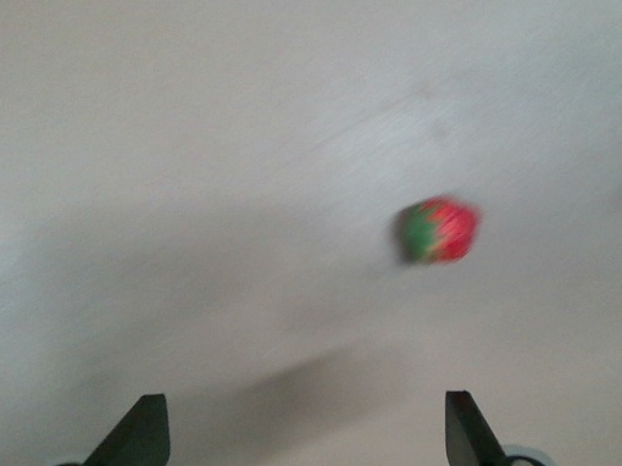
Q: In this picture, how far from the camera is pixel (251, 236)?
A: Close to 22.6 centimetres.
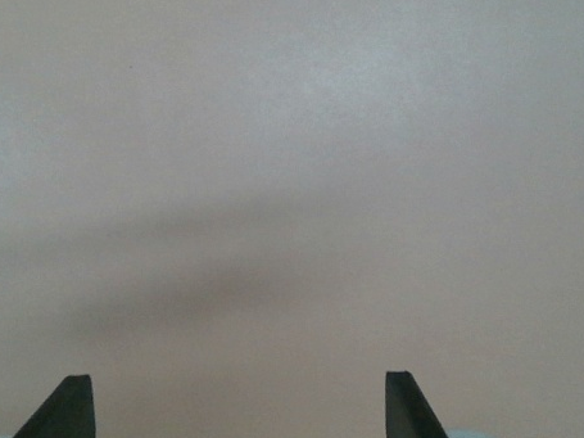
Q: In this picture, how far from the camera is pixel (231, 139)?
A: Close to 59.7 centimetres.
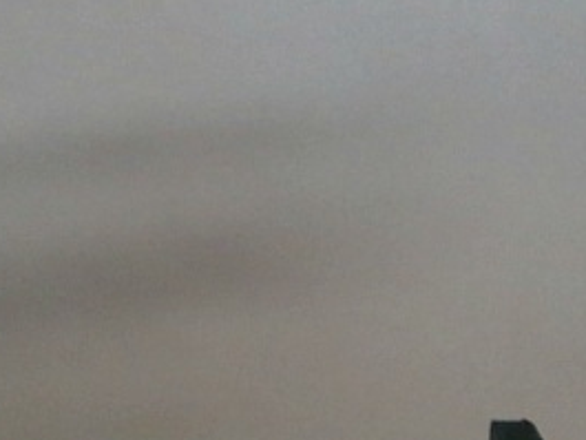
Q: In this picture, how far from the camera is pixel (169, 177)?
A: Close to 63.1 centimetres.
